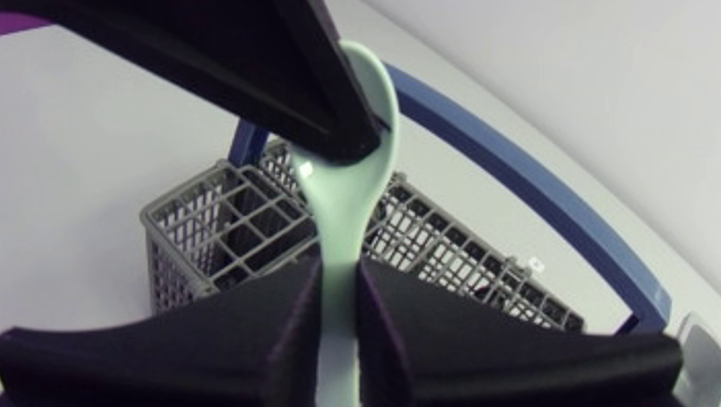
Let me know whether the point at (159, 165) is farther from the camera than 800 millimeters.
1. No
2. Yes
1. No
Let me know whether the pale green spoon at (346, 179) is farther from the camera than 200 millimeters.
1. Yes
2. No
2. No
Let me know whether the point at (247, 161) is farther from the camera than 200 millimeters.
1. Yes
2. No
1. Yes
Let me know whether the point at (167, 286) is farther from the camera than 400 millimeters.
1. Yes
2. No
2. No
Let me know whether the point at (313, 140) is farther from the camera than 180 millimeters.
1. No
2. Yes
1. No
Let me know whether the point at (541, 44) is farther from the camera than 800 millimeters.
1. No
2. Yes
1. No
